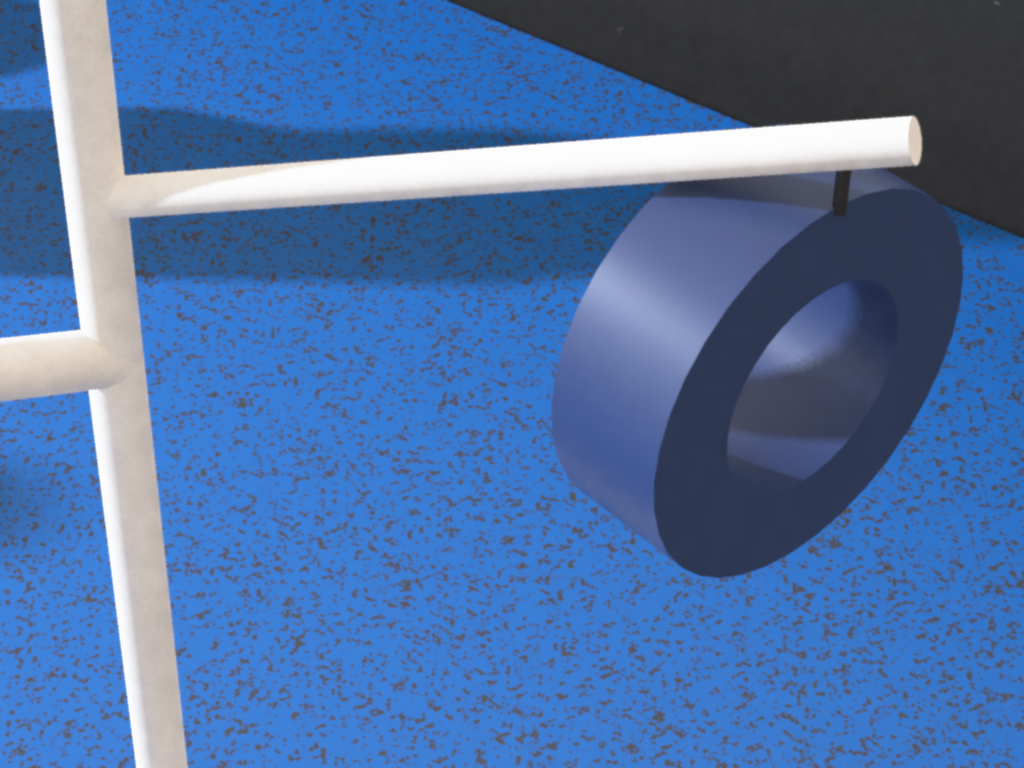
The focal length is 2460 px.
Which one is more in the foreground, the point at [65, 187] or the point at [418, 610]? Tell me briefly.
Answer:
That would be the point at [65, 187].
Camera-to-point at [808, 698] range? (Unit: cm) Tell me briefly.
Answer:
Roughly 68.3 cm from the viewpoint.
For this image, determine the depth of the point at [342, 161]. (Unit: cm) Tell me briefly.
Answer:
Roughly 32.4 cm.
I need to know if the point at [100, 359] is closer than 20 cm to the camera. Yes or no?
Answer:
no
